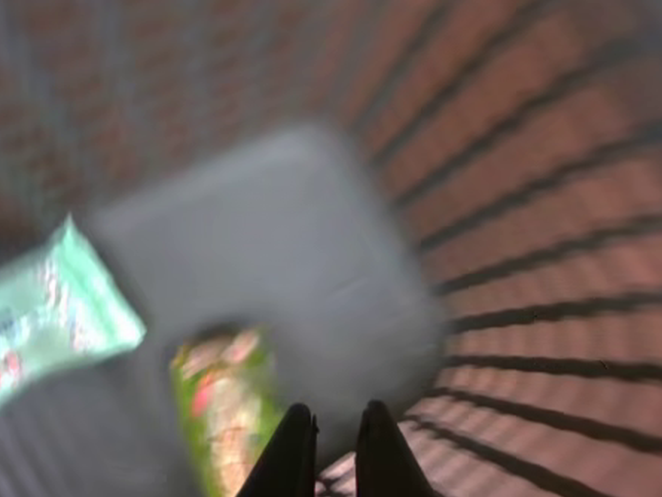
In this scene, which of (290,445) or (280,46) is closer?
(290,445)

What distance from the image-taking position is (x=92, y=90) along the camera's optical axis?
0.224 m

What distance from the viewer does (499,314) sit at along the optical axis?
32.1 centimetres

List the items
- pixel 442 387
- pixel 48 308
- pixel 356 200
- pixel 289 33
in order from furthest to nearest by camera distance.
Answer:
pixel 356 200, pixel 442 387, pixel 48 308, pixel 289 33

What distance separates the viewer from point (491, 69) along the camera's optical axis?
0.241 metres

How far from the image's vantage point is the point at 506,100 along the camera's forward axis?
24.2 centimetres

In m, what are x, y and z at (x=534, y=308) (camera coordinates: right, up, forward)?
(0.122, -0.036, 0.290)

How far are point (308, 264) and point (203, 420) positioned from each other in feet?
0.430

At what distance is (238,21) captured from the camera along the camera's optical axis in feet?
0.763

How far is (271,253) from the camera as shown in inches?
13.93

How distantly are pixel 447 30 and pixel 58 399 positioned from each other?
1.036 feet

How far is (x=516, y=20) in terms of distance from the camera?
0.217 metres

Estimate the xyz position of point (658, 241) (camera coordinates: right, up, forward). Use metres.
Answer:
(0.142, 0.003, 0.208)

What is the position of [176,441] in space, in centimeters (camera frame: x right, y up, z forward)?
(-10.2, -12.7, 31.3)

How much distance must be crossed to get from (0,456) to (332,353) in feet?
0.714

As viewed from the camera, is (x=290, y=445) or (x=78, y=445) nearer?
(x=290, y=445)

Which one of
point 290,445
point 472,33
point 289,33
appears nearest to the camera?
point 290,445

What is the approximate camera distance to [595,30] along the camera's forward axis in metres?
0.193

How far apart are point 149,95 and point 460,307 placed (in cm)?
24.9

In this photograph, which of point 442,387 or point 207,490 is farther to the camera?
point 442,387

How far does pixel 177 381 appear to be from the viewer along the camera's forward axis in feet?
1.021

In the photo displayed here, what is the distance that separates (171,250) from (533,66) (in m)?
0.248

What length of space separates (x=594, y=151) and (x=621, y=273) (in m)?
0.061
